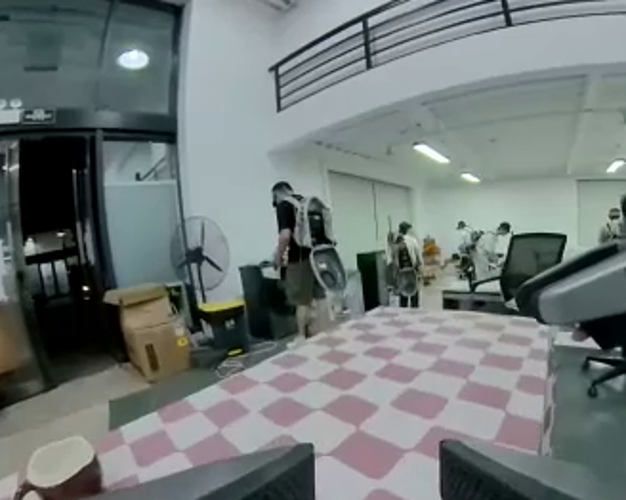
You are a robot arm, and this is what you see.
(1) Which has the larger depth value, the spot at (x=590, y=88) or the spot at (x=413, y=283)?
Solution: The spot at (x=413, y=283).
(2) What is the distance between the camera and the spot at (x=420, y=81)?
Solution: 8.1 feet.
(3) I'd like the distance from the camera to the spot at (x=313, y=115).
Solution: 11.5 feet.
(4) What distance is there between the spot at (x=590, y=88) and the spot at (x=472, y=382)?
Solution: 11.1 feet.
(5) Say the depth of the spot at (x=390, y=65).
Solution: 8.8 feet.
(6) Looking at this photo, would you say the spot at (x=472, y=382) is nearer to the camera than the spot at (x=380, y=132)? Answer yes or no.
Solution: Yes.
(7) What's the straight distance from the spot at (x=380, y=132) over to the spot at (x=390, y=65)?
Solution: 5.1 feet.
